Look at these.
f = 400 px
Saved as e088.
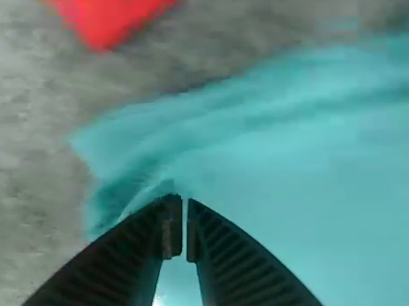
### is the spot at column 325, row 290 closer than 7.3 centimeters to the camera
Nope

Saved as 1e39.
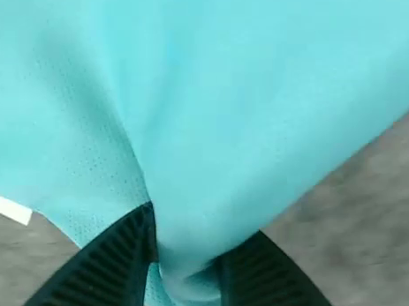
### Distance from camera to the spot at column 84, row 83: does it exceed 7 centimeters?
Yep

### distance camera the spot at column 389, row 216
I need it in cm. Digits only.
15.4

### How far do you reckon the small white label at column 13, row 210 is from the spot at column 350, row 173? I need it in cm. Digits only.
14.2

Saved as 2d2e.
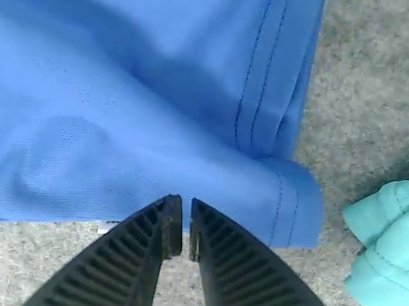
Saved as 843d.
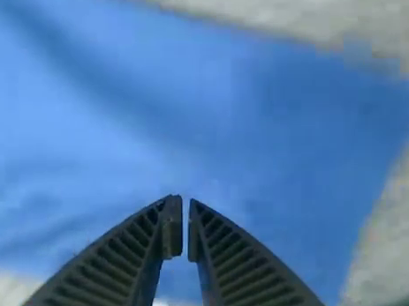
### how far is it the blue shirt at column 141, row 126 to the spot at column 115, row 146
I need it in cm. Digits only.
1.6

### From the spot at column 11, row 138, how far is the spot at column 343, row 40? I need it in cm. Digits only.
15.2

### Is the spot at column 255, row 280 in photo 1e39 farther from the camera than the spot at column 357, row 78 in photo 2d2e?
Nope

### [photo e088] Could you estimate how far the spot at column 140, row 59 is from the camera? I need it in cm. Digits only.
13.3

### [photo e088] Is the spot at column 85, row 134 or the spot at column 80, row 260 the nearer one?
spot at column 80, row 260

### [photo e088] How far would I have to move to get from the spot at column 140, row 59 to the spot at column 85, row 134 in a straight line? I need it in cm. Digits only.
3.6

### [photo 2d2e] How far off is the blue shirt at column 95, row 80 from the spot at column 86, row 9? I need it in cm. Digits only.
2.8

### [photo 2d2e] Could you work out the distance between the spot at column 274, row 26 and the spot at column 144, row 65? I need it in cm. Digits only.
5.3

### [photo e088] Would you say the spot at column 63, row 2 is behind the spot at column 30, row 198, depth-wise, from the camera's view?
Nope

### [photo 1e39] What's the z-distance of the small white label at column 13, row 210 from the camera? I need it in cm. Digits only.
17.8

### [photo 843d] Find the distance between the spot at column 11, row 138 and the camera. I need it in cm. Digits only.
18.0

